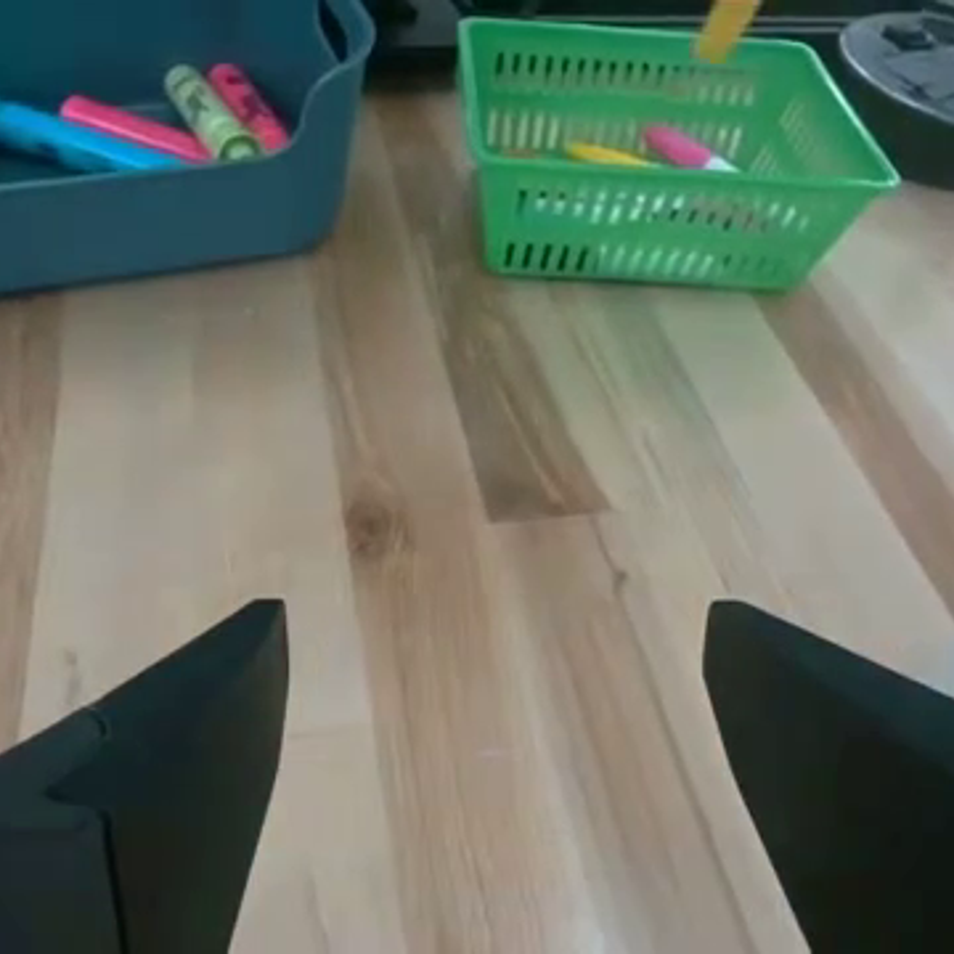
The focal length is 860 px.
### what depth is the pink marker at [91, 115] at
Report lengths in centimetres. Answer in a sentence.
I'd estimate 35.0 cm.

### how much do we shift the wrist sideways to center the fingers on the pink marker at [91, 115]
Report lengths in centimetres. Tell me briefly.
Approximately 14.4 cm left.

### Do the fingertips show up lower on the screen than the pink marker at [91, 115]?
Yes.

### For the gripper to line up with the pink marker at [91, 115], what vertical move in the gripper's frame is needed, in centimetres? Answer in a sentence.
Moving 7.3 cm up aligns it.

